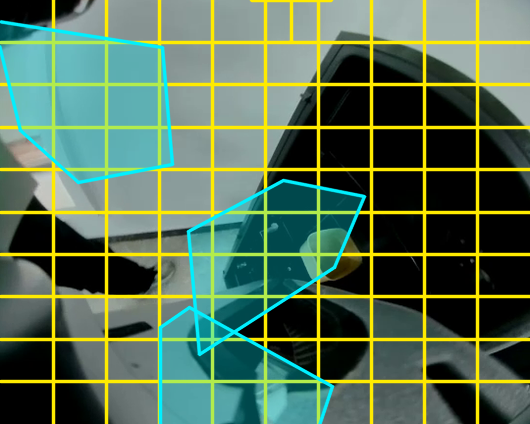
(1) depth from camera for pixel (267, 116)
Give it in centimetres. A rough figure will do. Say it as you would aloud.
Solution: Fifty-two centimetres
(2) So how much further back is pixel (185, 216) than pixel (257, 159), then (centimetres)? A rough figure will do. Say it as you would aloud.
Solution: Fourteen centimetres
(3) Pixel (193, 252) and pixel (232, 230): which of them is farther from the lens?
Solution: Pixel (232, 230)
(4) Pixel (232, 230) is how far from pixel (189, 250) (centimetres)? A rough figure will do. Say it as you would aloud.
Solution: Thirty-four centimetres
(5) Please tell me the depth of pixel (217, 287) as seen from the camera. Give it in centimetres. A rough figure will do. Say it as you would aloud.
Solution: Eighty-three centimetres
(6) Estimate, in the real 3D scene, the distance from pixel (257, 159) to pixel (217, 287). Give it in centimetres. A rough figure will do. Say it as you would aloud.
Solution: Seventy-six centimetres
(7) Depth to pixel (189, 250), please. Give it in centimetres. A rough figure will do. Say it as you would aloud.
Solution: Ninety-one centimetres
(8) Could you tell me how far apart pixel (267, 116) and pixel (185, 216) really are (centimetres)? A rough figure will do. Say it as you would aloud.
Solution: Sixty-eight centimetres
